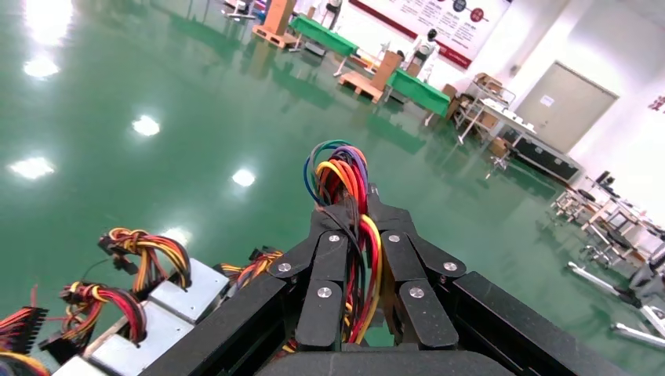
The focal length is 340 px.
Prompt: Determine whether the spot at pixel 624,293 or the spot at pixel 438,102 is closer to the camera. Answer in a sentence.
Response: It's the spot at pixel 624,293.

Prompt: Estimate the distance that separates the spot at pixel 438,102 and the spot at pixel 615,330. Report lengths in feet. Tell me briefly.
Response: Somewhere around 12.3 feet.

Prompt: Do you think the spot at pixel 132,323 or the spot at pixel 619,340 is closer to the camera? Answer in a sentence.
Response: The spot at pixel 132,323 is the nearer one.

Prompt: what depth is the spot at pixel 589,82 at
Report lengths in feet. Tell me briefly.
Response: Around 20.6 feet.

